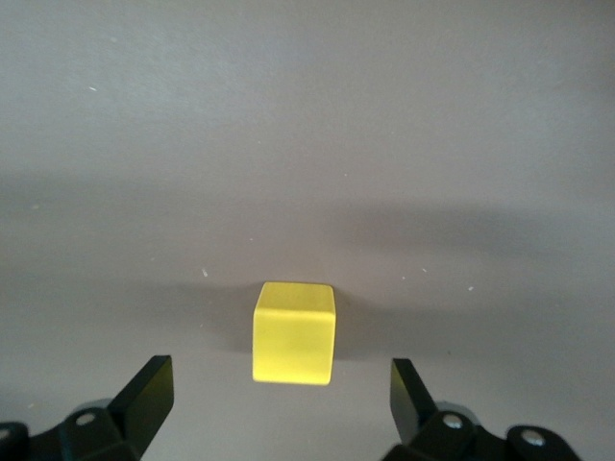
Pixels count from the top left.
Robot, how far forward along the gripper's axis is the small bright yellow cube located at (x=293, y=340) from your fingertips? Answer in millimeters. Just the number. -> 59
